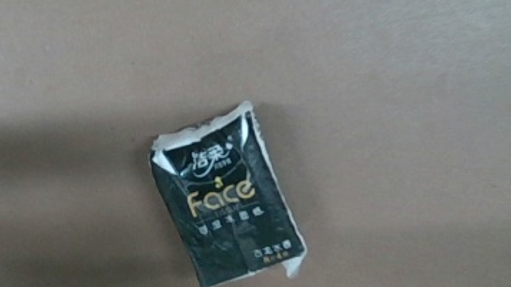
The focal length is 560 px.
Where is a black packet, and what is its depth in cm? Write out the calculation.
Pixel: (213, 175)
Edges: (197, 128), (254, 274)
Size in pixels = √((254 − 197)² + (274 − 128)²) = 157 px
True size ≈ 7.3 cm
Depth = focal length × true size / size in pixels = 560 × 7.3 / 157 = 26.0 cm
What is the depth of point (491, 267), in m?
0.277
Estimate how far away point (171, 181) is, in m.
0.248
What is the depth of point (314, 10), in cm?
26.7
